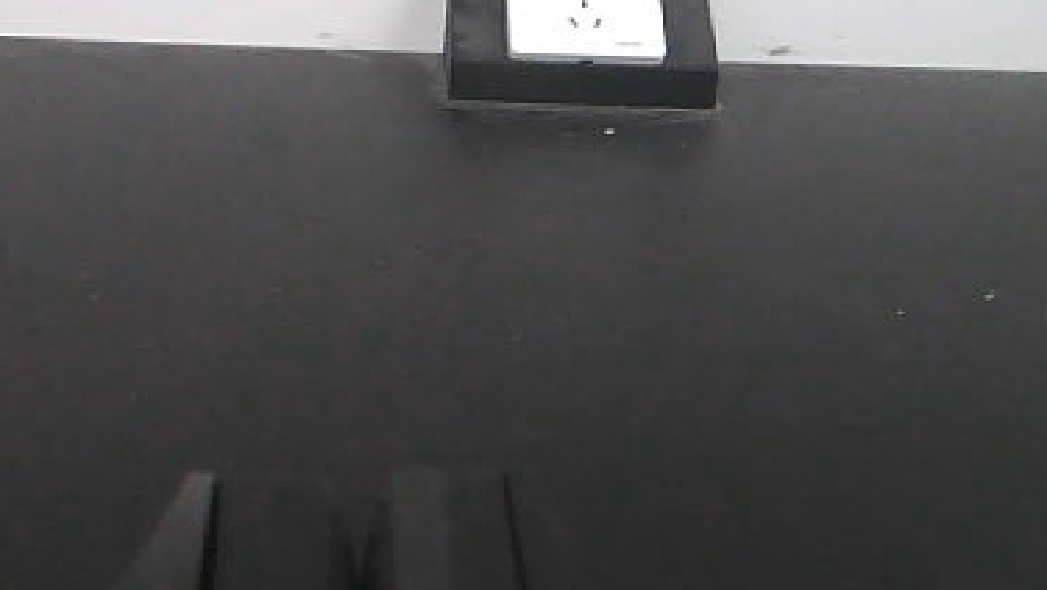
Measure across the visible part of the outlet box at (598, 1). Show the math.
True size ≈ 8.4 cm
Edges: (508, 1), (658, 1)
Size in pixels = 658 - 508 = 150 px
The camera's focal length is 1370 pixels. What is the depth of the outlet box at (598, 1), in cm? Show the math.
Depth = focal length * true size / size in pixels = 1370 * 8.4 / 150 = 76.7 cm
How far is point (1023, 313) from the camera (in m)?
0.544
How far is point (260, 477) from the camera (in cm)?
42.6
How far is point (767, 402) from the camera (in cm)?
47.8
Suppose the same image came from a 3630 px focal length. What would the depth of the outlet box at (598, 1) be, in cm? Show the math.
Depth = focal length * true size / size in pixels = 3630 * 8.4 / 150 = 203.3 cm
